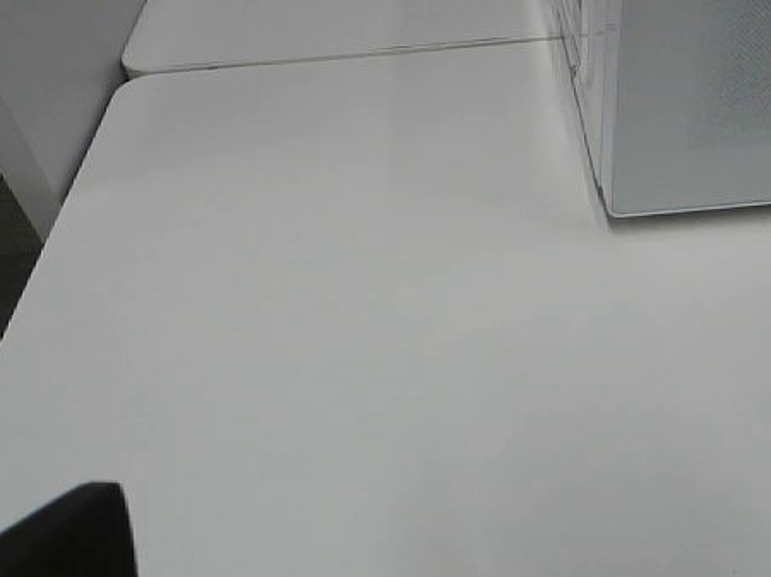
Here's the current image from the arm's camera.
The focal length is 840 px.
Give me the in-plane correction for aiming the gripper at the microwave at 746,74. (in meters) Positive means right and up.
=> [0.148, 0.034]
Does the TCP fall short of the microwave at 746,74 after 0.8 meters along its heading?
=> No.
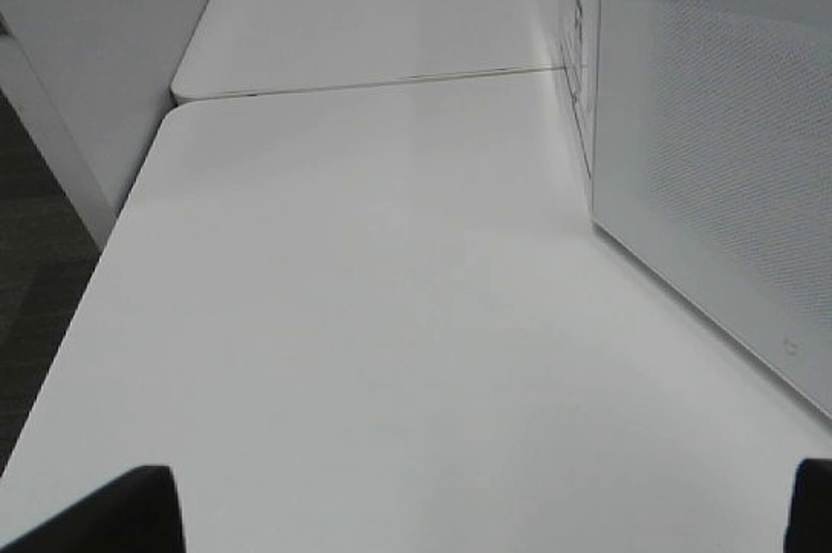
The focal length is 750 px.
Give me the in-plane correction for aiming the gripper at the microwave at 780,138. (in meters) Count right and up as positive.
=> [0.141, 0.026]
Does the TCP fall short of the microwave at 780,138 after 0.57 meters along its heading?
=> No.
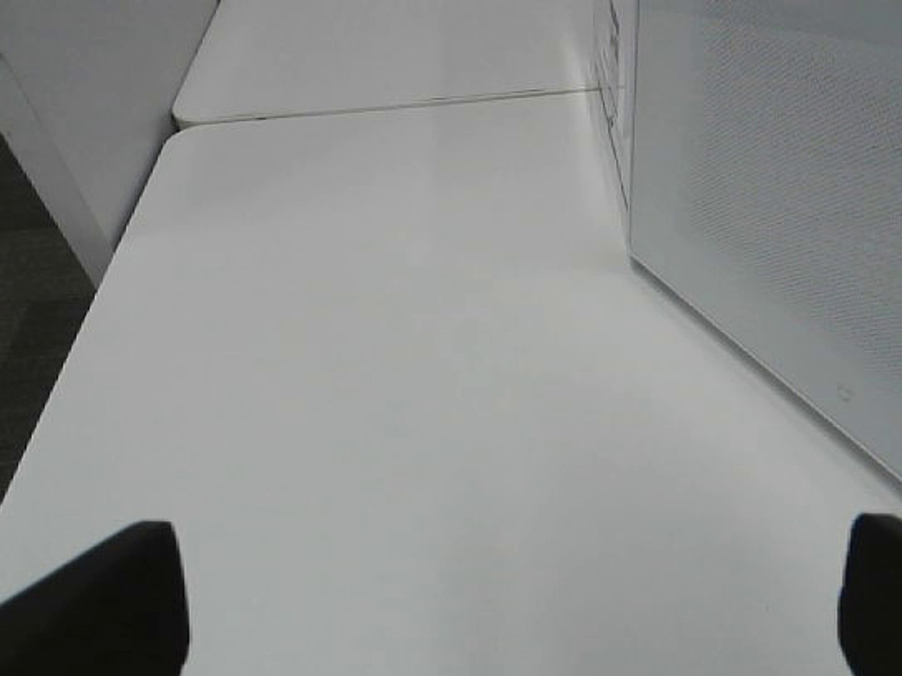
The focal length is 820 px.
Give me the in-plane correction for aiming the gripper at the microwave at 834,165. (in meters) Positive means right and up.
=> [0.141, 0.026]
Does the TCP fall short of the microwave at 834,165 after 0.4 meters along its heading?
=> No.
